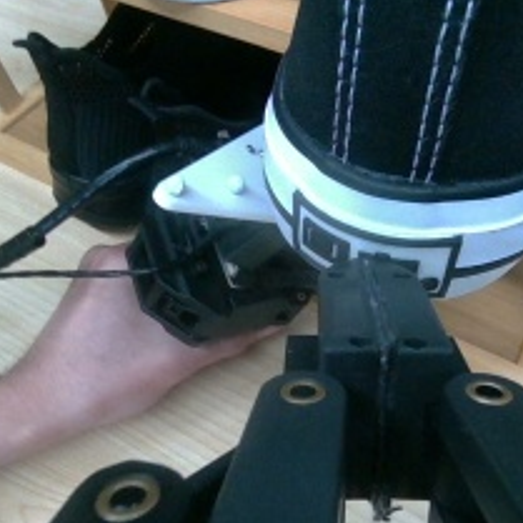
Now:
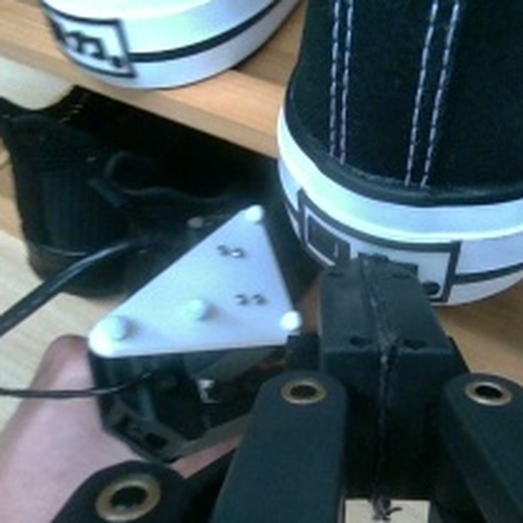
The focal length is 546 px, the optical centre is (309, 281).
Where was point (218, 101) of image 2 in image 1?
[256, 12]
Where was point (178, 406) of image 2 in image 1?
[209, 288]
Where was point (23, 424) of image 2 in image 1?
[67, 313]
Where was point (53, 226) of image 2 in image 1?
[82, 155]
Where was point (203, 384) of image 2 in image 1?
[230, 270]
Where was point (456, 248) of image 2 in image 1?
moved
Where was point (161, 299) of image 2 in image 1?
[205, 174]
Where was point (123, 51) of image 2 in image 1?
out of view
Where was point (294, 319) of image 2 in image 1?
hidden
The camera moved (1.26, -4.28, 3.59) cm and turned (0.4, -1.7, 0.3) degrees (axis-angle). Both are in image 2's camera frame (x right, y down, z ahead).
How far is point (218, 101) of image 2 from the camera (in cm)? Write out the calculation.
Same point in image 1: (256, 12)
Lens distortion: small
With the camera's turn undone = (256, 12) rotated by (-0.4, 1.7, -0.3) degrees = (271, 18)
Parallax in y = 18 − 101 = -83 px
Pixels from centre = 18 − 281 = -263 px
Depth = (focal length × move down − pixels from centre × move ahead) ÷ parallax = (546 × (-4.28) − (-263) × 3.59) ÷ (-83) = (-2336.88 − (-944.17)) ÷ (-83) = -1392.71 ÷ (-83) = 16.8 cm
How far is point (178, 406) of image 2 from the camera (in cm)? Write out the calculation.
Same point in image 1: (209, 288)
Lens distortion: small
With the camera's turn undone = (209, 288) rotated by (-0.4, 1.7, -0.3) degrees = (226, 292)
Parallax in y = 292 − 406 = -114 px
Pixels from centre = 292 − 281 = 11 px
Depth = (focal length × move down − pixels from centre × move ahead) ÷ parallax = (546 × (-4.28) − 11 × 3.59) ÷ (-114) = (-2336.88 − 39.49) ÷ (-114) = -2376.37 ÷ (-114) = 20.8 cm
